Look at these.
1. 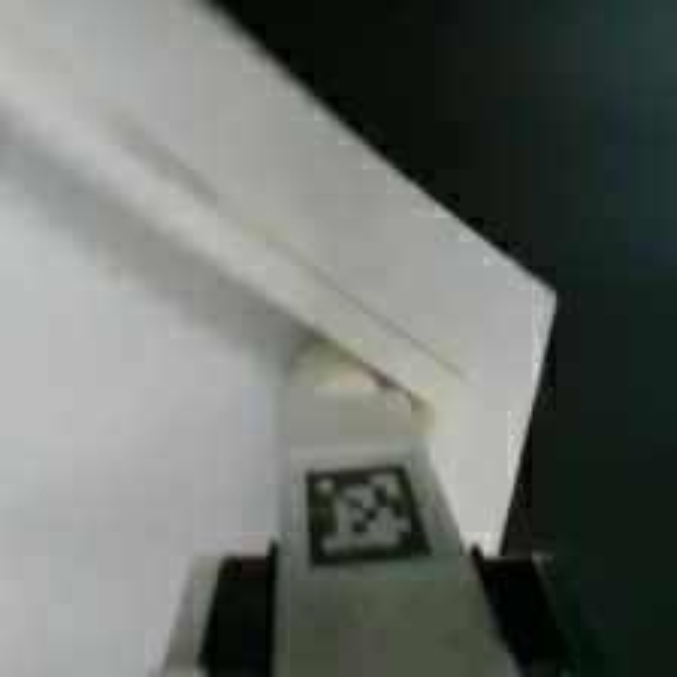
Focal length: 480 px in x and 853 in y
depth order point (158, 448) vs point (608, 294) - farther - point (608, 294)
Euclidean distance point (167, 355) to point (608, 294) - 14.2 centimeters
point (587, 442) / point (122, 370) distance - 15.1 centimeters
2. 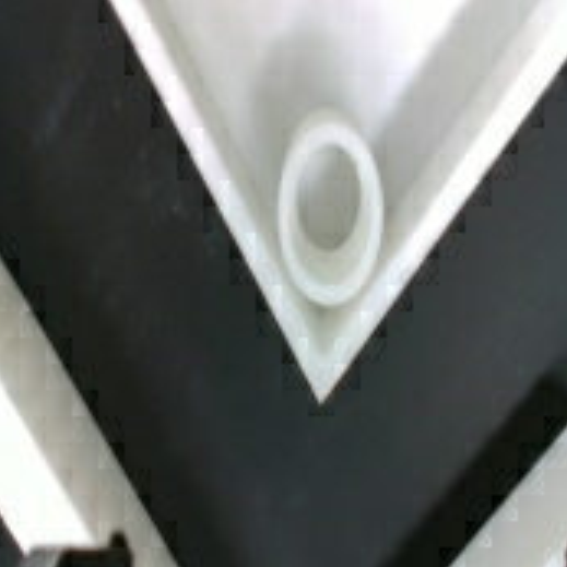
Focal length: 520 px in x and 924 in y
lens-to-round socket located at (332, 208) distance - 18.6 centimeters
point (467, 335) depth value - 19.5 centimeters
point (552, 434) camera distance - 20.1 centimeters
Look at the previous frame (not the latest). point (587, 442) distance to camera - 16.6 centimeters
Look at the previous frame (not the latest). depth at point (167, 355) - 13.6 centimeters
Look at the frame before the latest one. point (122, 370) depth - 13.4 centimeters
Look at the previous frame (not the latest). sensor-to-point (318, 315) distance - 11.6 centimeters
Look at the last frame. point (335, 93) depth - 18.1 centimeters
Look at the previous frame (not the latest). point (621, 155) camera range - 15.7 centimeters
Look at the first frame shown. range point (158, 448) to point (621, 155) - 15.4 centimeters
